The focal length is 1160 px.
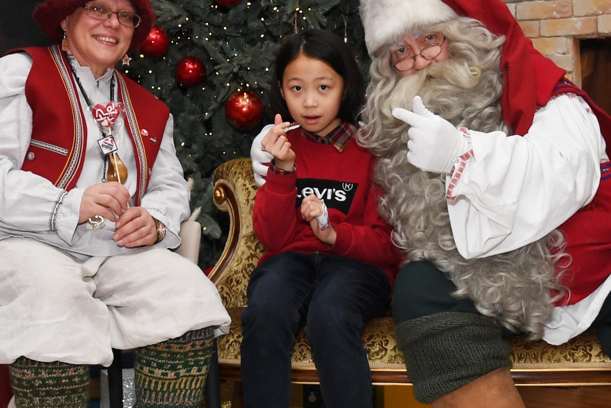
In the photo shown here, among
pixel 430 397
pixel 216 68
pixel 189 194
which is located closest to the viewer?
pixel 430 397

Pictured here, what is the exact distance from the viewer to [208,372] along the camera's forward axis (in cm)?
265

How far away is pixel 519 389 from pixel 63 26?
219 cm

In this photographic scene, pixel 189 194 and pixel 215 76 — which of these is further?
pixel 215 76

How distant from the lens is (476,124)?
2.62 metres

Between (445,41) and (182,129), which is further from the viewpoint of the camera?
(182,129)

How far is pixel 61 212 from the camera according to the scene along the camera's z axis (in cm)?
257

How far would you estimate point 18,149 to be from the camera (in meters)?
2.63

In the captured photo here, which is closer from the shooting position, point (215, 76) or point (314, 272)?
point (314, 272)

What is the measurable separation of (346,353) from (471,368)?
0.95 feet

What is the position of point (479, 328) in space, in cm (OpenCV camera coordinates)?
(37, 26, 246)

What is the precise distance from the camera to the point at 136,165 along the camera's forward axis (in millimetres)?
2810

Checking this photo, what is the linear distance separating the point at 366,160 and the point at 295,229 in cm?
25

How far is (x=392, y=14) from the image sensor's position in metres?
2.75

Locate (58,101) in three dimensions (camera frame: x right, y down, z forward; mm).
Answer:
(-572, -237, 2678)

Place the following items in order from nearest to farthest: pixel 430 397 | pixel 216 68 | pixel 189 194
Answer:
1. pixel 430 397
2. pixel 189 194
3. pixel 216 68

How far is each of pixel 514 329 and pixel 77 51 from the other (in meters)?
1.22

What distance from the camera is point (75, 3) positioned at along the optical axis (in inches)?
107

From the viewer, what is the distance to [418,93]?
2685mm

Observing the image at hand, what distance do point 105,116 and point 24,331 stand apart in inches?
23.8

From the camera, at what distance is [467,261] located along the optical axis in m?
2.53

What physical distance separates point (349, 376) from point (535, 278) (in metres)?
0.46

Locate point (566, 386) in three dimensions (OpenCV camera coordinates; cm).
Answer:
(60, 42, 267)
